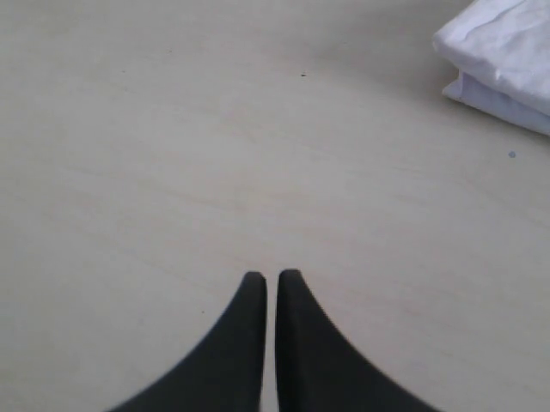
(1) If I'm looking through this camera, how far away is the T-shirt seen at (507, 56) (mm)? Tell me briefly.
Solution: 273 mm.
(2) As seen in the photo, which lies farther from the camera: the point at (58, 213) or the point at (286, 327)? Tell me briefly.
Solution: I'd go with the point at (58, 213).
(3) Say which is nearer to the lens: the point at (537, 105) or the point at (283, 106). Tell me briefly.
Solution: The nearer one is the point at (537, 105).
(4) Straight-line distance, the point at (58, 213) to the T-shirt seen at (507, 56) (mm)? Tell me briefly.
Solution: They're about 337 mm apart.
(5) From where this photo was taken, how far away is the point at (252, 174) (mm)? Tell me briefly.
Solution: The depth is 312 mm.
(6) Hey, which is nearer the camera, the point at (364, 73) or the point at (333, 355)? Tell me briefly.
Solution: It's the point at (333, 355).
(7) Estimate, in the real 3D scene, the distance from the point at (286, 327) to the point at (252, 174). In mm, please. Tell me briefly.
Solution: 228 mm or so.
